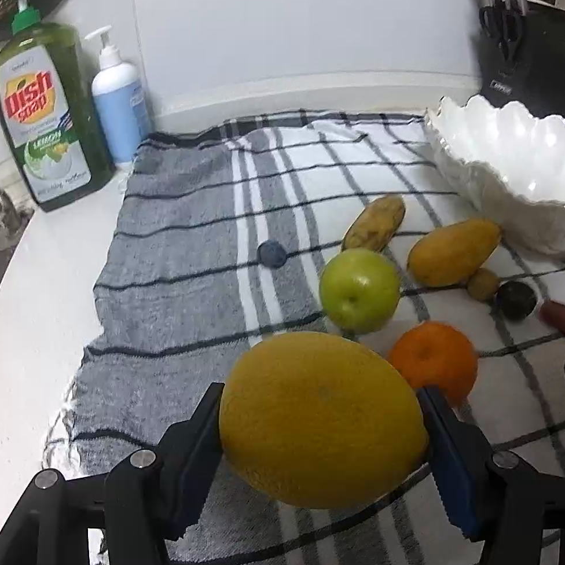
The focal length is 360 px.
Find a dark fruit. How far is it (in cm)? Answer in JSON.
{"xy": [516, 298], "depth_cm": 21.3}
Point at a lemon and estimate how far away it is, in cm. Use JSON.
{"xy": [319, 424], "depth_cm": 8.6}
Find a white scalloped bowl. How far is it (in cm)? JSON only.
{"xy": [554, 189], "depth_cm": 34.5}
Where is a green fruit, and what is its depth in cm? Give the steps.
Pixel: (358, 290)
Edges: (357, 333), (360, 248)
Size in pixels = sqrt((360 - 357)**2 + (333 - 248)**2) = 85 px
True size ~ 4.9 cm
Depth = focal length * true size / size in pixels = 360 * 4.9 / 85 = 20.8 cm
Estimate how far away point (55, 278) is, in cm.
26.0
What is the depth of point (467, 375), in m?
0.16
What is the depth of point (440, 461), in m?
0.09
